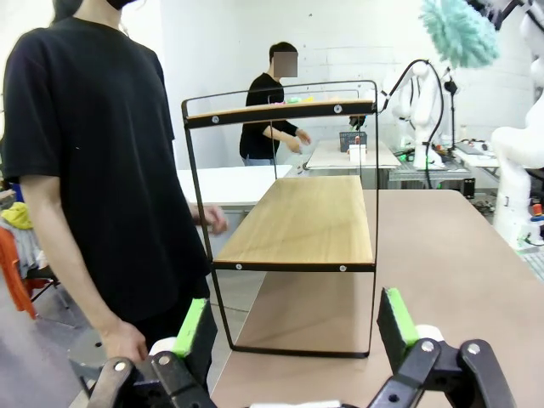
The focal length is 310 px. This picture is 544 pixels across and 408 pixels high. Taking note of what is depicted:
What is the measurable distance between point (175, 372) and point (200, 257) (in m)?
0.605

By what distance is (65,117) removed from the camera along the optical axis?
37.7 cm

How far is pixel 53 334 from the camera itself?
1517mm

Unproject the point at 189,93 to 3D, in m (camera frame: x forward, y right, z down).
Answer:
(2.035, -0.652, -0.913)

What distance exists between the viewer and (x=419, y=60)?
163.5cm

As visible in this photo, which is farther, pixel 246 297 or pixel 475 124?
pixel 475 124

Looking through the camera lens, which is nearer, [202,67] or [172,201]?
[172,201]

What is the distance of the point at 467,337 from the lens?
1.282 feet

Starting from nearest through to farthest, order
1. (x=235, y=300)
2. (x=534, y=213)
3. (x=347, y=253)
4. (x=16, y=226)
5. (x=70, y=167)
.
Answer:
(x=347, y=253) < (x=70, y=167) < (x=534, y=213) < (x=16, y=226) < (x=235, y=300)

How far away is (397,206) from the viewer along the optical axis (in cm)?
92.5

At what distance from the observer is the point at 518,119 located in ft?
9.391

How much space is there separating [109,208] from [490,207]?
3.644m

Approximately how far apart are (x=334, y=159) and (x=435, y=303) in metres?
1.654

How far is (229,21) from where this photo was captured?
2.699 m

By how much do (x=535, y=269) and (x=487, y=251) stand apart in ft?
0.996

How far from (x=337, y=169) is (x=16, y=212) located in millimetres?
1955

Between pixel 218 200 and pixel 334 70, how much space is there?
262.7cm

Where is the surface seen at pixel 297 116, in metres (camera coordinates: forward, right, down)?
(0.294, 0.019, -0.103)

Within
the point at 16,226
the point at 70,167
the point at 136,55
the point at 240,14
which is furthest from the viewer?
the point at 240,14

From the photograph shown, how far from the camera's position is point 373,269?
13.48 inches

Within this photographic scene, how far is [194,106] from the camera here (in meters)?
2.124

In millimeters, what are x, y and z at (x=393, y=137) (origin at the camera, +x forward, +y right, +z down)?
(2875, 1156, -824)

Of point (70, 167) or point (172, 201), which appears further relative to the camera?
point (172, 201)
